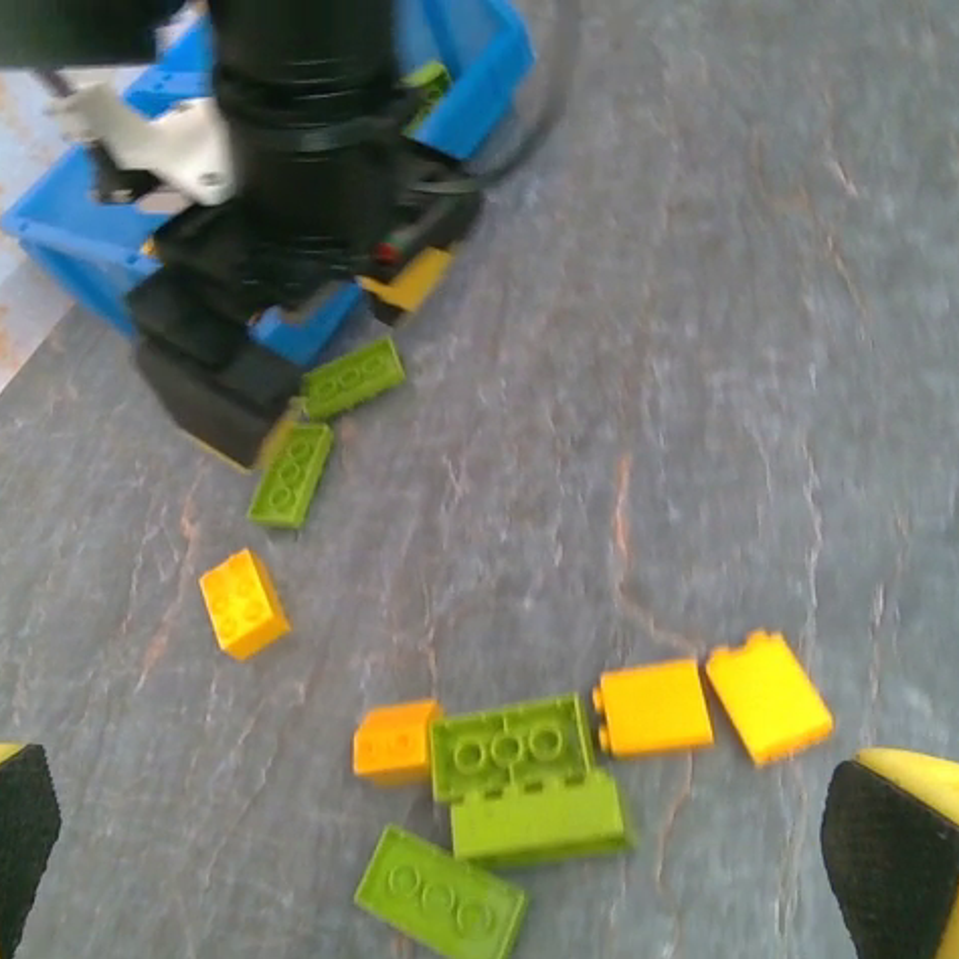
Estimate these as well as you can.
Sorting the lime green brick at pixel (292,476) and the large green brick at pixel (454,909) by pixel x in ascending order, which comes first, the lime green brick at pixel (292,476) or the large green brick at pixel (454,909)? the lime green brick
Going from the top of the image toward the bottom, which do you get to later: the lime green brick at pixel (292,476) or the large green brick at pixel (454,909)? the large green brick
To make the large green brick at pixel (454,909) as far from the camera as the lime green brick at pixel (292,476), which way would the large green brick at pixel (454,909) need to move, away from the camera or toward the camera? away from the camera
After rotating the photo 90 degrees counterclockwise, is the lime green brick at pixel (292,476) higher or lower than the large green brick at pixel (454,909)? lower
